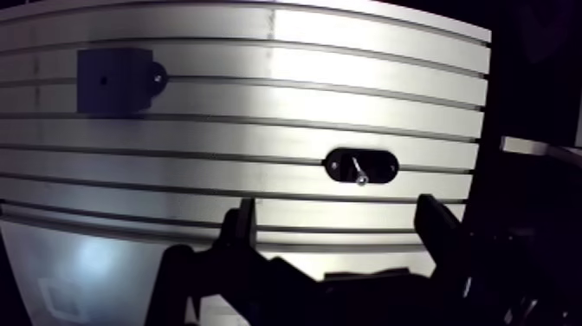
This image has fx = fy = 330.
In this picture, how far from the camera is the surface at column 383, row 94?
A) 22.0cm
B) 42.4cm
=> B)
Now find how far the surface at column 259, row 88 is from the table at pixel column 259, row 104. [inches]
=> 0.8in
